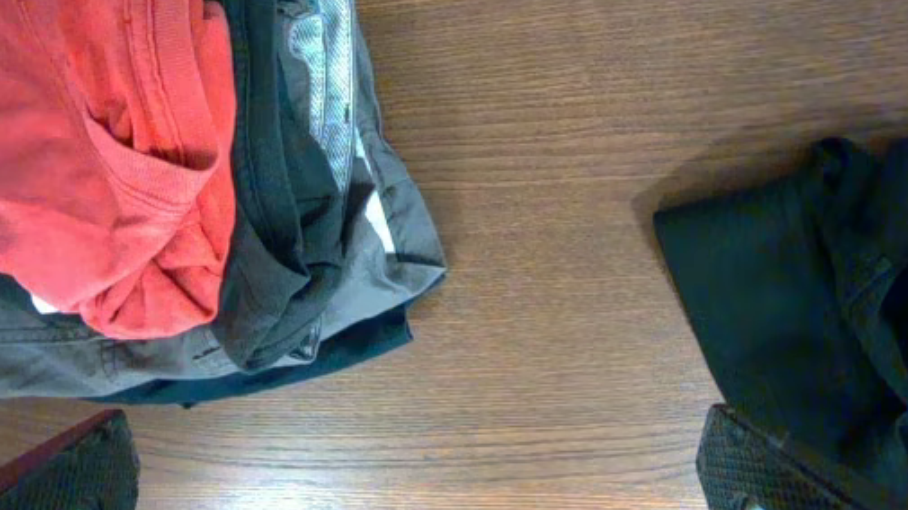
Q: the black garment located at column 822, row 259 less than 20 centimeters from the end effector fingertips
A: no
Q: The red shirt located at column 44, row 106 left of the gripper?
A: yes
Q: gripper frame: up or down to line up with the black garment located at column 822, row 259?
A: down
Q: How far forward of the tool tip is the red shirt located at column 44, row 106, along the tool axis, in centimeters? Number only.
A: 17.8
